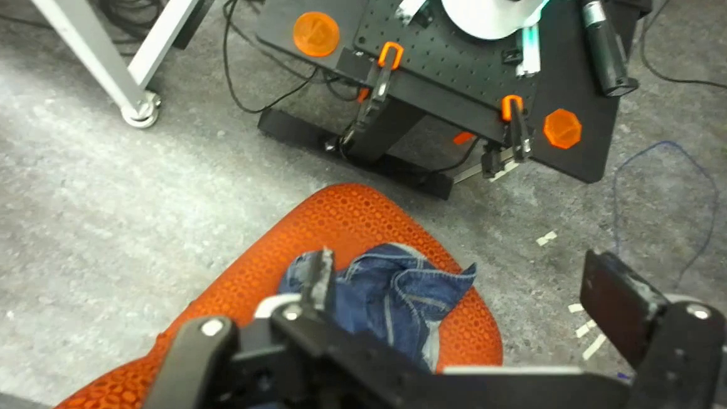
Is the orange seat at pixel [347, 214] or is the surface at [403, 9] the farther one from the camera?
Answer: Comparing how far the orange seat at pixel [347, 214] and the surface at [403, 9] are from the camera, the farther is the orange seat at pixel [347, 214].
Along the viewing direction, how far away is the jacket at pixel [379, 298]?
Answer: The jacket at pixel [379, 298] has a depth from the camera of 75.4 cm.
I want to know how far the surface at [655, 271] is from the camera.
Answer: Seen from the camera, the surface at [655, 271] lies at a depth of 168.0 cm.
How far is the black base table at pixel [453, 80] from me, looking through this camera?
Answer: The black base table at pixel [453, 80] sits 71.2 cm from the camera.
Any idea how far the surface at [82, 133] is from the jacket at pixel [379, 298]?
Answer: The segment joining the surface at [82, 133] and the jacket at pixel [379, 298] has a length of 99.7 cm.
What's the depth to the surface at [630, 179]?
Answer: The range from the camera to the surface at [630, 179] is 170.6 cm.
